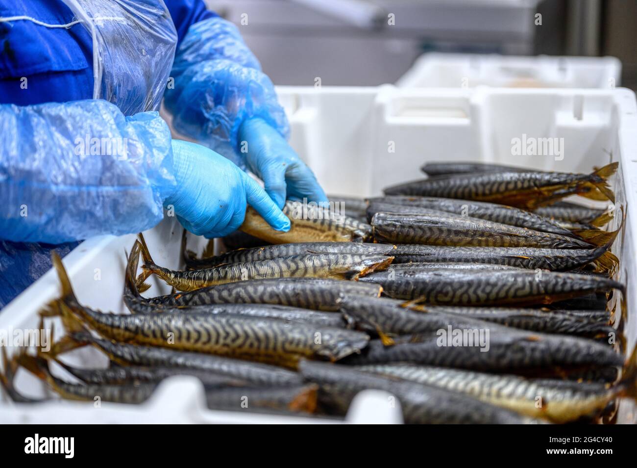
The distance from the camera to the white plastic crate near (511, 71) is five feet.
